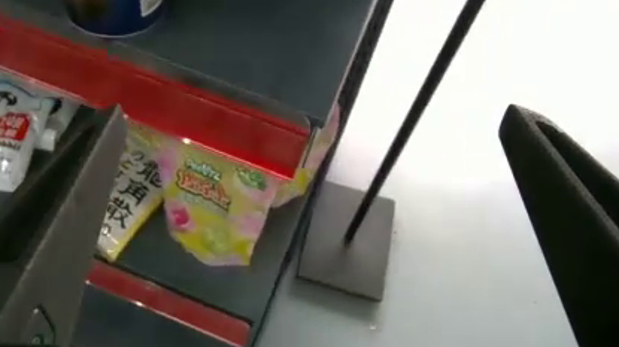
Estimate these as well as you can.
nearer the camera? the spot at 388,112 or the spot at 561,8 -> The spot at 388,112
Could you tell me how far apart the spot at 401,79 and the spot at 422,323 really are in feet? A rough figure will do. -> 3 ft
Depth reading at the spot at 339,306 in feet? A rough figure will do. -> 4 ft
is the spot at 401,79 behind the spot at 129,328 depth-wise
Yes or no? -> Yes
What depth would a depth sensor at the camera report for the spot at 422,323 in feet? A rough figure will do. -> 4 ft
Could you estimate how far the spot at 281,104 is from the camera in feet? A rough figure will do. -> 1 ft
